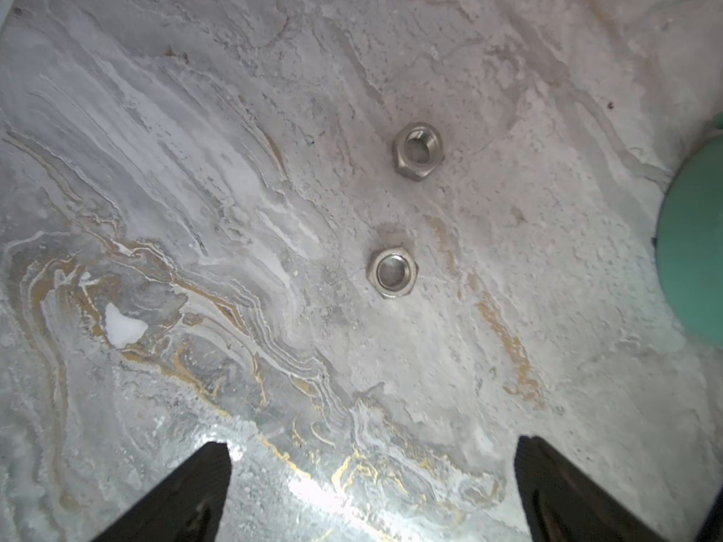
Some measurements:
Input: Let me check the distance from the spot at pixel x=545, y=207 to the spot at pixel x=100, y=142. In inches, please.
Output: 9.0 inches
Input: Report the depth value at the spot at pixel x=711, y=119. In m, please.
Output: 0.167 metres
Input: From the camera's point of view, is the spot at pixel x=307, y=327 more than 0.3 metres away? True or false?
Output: false
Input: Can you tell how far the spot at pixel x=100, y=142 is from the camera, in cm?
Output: 15.2 centimetres
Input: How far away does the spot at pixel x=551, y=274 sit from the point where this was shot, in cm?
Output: 16.7 centimetres
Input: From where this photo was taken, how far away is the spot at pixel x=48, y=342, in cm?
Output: 15.4 centimetres
